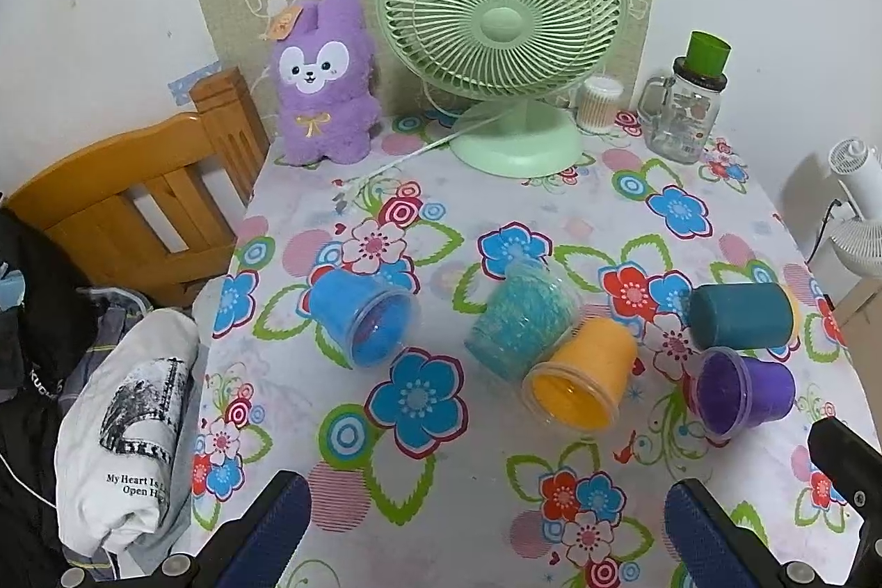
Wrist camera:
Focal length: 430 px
Question: Someone behind the camera has a finger on the green lid at <707, 57>. Should I tell them to slide it left or right to reach the purple plush toy at <324, 63>?
Answer: left

Question: Is this statement false or true: the green fan at <501, 0> is not to the right of the blue cup at <366, 314>?
Answer: false

Question: Suppose the blue cup at <366, 314> and the green lid at <707, 57> swapped spots. In the image, which side of the green lid at <707, 57> would the blue cup at <366, 314> then be on: left or right?
Answer: right

Question: If I'm facing the camera, should I look to my right or left of the purple plush toy at <324, 63> to find the green fan at <501, 0>?
Answer: left

Question: After turning the picture upside down, would the green fan at <501, 0> end up nearer the top edge than the blue cup at <366, 314>?
Answer: no

